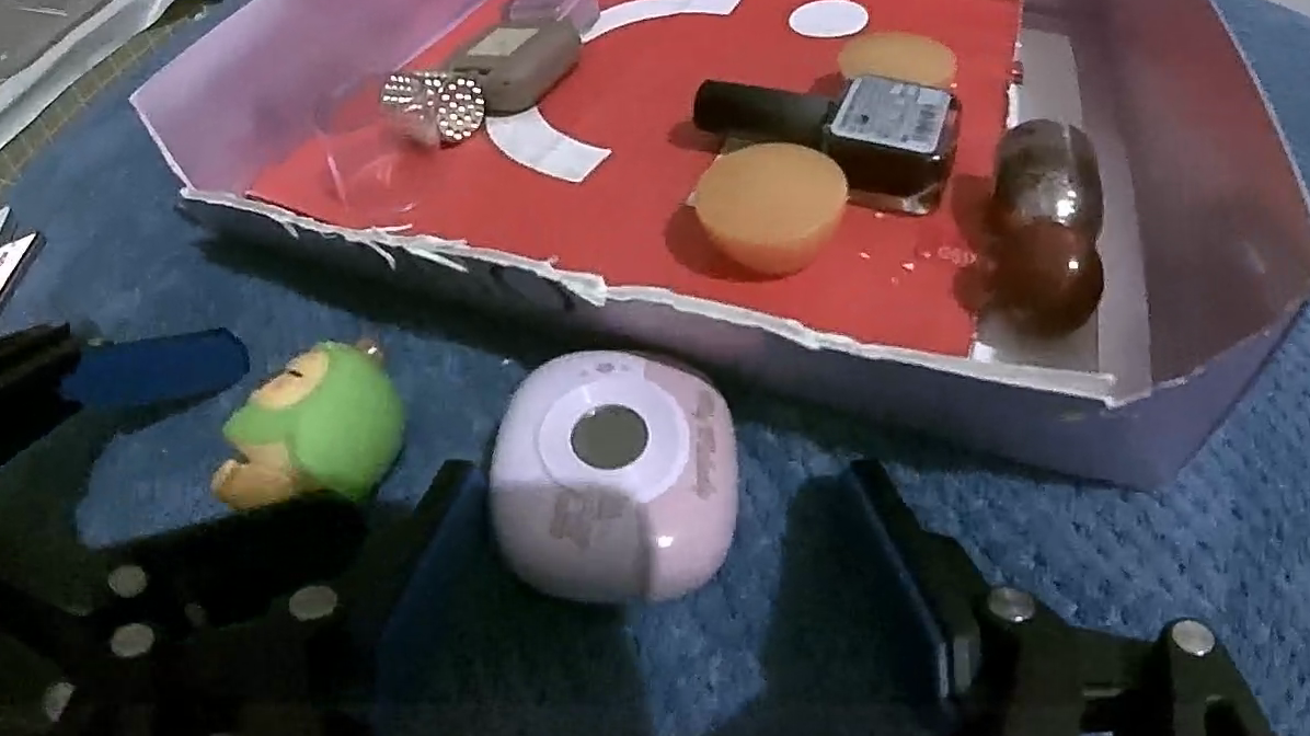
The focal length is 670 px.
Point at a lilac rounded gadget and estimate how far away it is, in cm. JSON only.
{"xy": [615, 493], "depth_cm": 10.7}
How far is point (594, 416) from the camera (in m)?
0.118
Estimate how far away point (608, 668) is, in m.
0.110
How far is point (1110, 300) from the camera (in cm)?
14.3
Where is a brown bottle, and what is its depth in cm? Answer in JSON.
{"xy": [1042, 219], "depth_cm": 13.7}
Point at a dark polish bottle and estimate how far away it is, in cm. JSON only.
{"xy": [855, 121], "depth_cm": 16.6}
